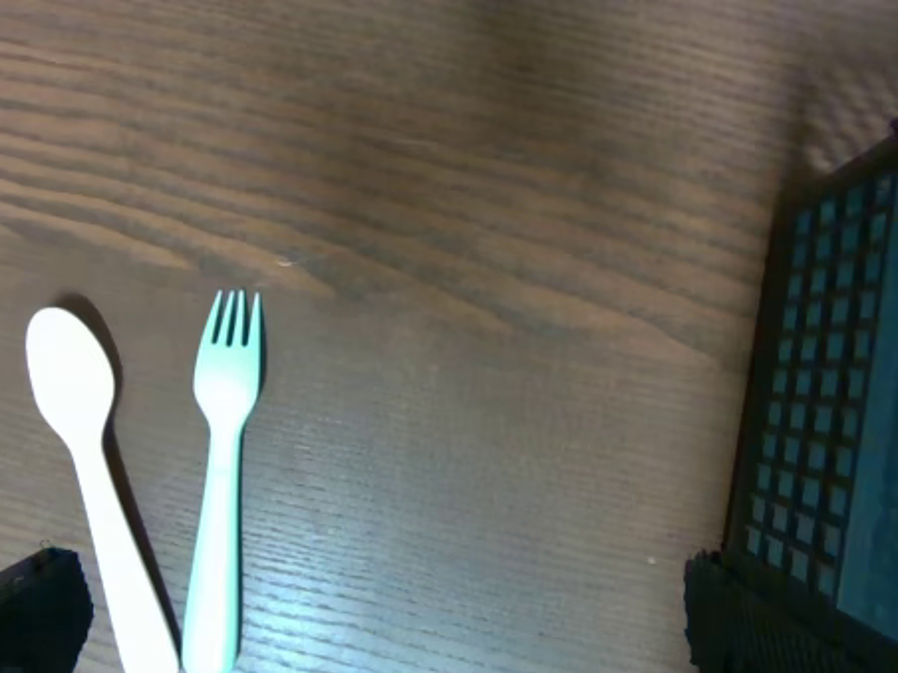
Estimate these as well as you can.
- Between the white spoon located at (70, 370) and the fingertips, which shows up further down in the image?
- In the image, the fingertips appear further down.
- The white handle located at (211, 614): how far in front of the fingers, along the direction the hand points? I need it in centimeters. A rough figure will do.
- For the fingertips to be even with the white handle located at (211, 614), the arm must advance 12 centimeters.
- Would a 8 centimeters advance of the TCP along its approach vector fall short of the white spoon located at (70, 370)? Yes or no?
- Yes.
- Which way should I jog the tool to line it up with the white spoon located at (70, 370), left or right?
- The side of the gripper that the white spoon located at (70, 370) is on is the left.
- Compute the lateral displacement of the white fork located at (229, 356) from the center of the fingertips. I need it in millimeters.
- Seen from the wrist camera, the white fork located at (229, 356) is offset from the fingertips by 59 millimeters to the left.
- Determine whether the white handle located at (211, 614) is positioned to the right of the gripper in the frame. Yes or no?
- No.
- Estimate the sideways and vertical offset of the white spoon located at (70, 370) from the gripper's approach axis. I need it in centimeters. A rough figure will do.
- The alignment correction needed for the white spoon located at (70, 370) in gripper coordinates is 12 centimeters to the left and 5 centimeters down.
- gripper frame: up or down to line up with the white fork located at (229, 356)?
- To aim directly at the white fork located at (229, 356), the end effector must shift, in its own frame, down.
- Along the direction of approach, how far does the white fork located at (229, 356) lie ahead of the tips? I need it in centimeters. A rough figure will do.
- Projected onto the approach axis, the distance from the fingertips to the white fork located at (229, 356) comes to 16 centimeters.
